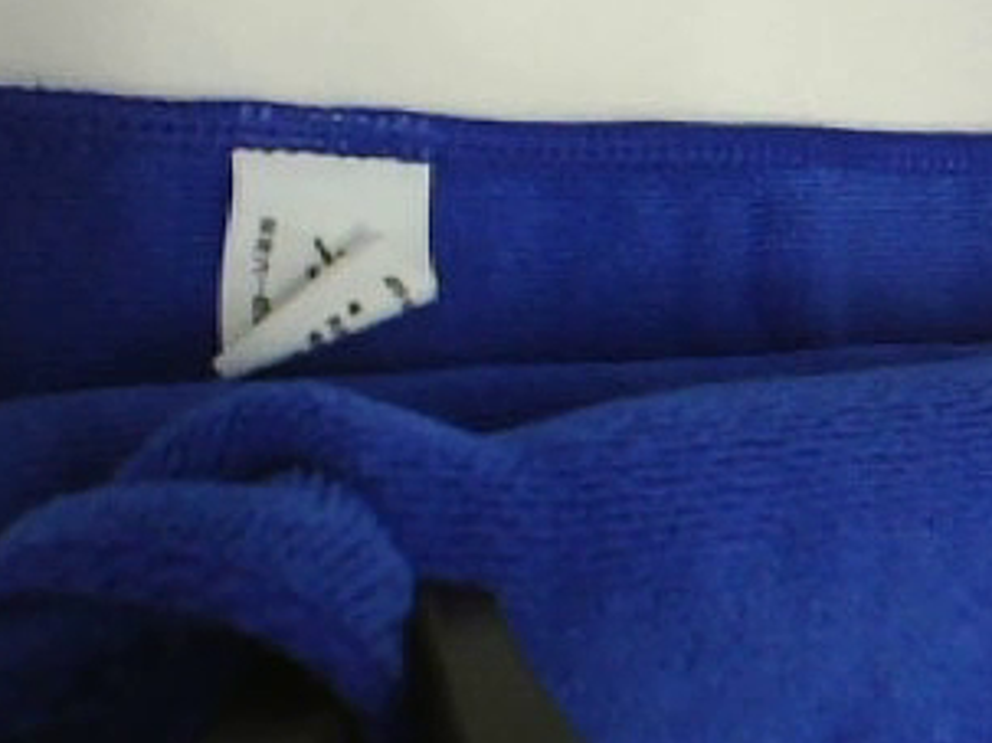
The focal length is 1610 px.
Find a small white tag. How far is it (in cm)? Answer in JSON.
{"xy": [319, 260], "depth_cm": 18.7}
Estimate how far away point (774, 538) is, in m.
0.17
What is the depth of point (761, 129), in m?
0.21
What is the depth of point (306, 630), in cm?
10.5
